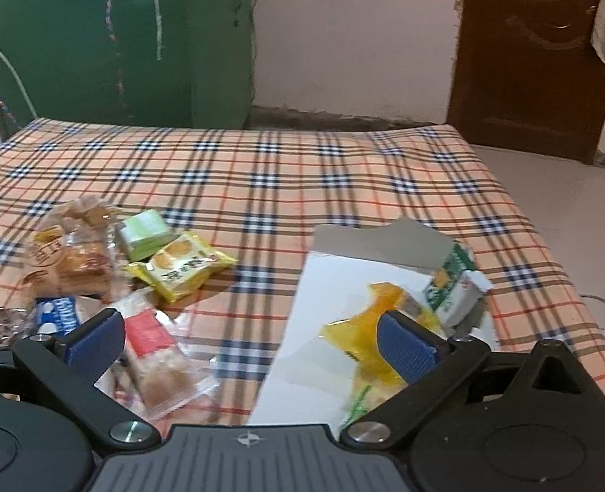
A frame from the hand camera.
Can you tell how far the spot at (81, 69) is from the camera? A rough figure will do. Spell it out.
Seventy-five centimetres.
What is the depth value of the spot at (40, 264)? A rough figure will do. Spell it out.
Thirty-one centimetres.
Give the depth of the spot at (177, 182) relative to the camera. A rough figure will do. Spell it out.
Fifty-two centimetres.
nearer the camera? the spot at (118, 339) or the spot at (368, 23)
The spot at (118, 339).
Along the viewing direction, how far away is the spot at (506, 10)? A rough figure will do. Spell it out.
One hundred thirty-two centimetres.
